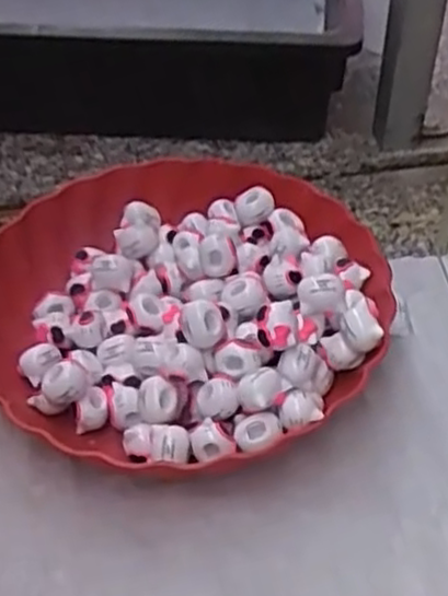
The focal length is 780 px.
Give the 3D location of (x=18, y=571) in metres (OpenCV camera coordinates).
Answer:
(-0.106, 0.140, 0.385)

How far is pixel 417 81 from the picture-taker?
592 millimetres

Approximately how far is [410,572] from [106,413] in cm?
18.3

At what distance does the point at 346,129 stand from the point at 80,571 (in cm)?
41.2

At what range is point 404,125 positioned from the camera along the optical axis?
617 mm

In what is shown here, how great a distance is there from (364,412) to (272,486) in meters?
0.07

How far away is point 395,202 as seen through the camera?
0.59m

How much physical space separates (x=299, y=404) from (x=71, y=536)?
0.14m

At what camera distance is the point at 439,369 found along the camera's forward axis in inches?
18.66

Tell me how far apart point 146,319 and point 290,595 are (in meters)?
0.18

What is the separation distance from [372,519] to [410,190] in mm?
294

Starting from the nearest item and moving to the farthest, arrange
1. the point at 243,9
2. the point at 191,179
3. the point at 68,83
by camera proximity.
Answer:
1. the point at 191,179
2. the point at 68,83
3. the point at 243,9

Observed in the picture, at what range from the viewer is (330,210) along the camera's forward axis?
0.51 meters

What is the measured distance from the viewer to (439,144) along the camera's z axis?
635 mm

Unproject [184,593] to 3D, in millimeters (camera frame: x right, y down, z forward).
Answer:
(-19, 143, 363)

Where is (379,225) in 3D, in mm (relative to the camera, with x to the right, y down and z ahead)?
(112, -51, 573)

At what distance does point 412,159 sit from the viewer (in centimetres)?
62.7

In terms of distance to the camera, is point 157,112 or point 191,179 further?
point 157,112

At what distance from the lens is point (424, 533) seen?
0.39 m

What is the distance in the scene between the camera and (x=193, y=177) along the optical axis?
546 millimetres

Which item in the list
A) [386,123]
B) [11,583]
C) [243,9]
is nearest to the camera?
[11,583]

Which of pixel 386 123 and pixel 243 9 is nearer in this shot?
pixel 386 123

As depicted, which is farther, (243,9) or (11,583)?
(243,9)
